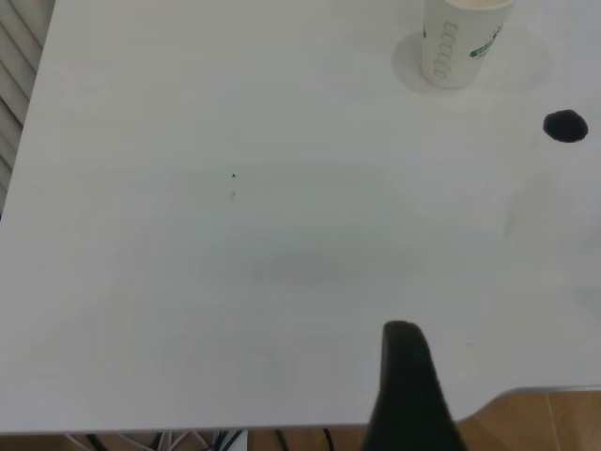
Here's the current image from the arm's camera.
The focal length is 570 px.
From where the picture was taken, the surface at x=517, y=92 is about 23.1 inches away.
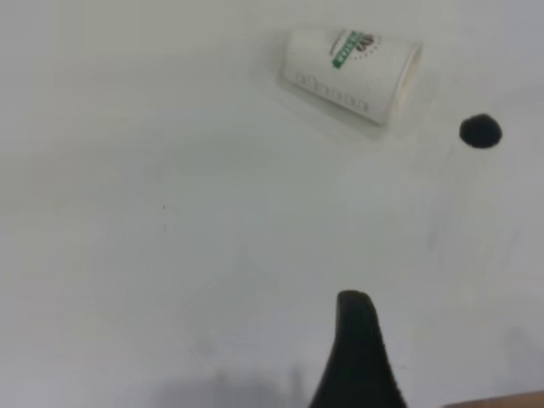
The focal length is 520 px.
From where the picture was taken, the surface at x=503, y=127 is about 21.0 inches away.
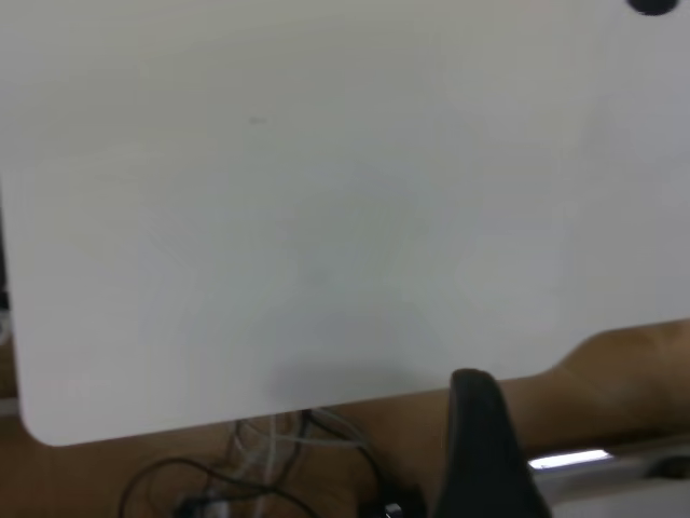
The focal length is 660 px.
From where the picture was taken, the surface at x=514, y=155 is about 20.2 inches away.
